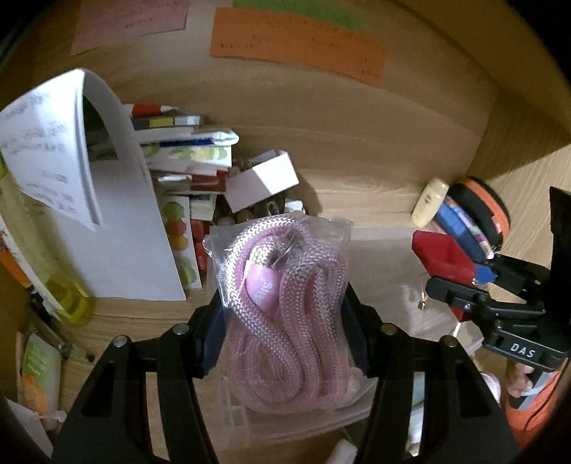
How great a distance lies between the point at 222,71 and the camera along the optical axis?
177mm

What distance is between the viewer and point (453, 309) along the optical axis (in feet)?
0.420

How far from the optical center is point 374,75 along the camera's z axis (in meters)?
0.210

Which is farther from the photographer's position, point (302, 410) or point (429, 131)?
point (429, 131)

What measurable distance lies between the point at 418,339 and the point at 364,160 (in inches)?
11.00

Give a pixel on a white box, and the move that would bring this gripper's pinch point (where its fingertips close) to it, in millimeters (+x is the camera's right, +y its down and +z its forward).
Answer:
[261,178], offset (-23, -84, 70)

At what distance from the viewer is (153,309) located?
186 mm

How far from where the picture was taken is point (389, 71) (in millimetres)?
206

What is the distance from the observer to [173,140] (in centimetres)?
14.6

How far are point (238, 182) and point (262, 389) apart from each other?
0.553ft

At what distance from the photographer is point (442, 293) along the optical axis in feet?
0.425

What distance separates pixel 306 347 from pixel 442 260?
13.3 centimetres

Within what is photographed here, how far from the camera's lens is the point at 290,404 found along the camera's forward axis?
3.66 inches

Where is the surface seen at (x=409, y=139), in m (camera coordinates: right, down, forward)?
(0.195, -0.146, 0.287)

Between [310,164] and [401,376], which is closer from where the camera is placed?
[401,376]

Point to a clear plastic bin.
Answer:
(403, 314)

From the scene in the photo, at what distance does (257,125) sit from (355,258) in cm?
20.7

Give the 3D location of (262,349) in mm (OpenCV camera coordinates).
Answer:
(-11, 54, 90)

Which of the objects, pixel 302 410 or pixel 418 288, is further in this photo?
pixel 418 288
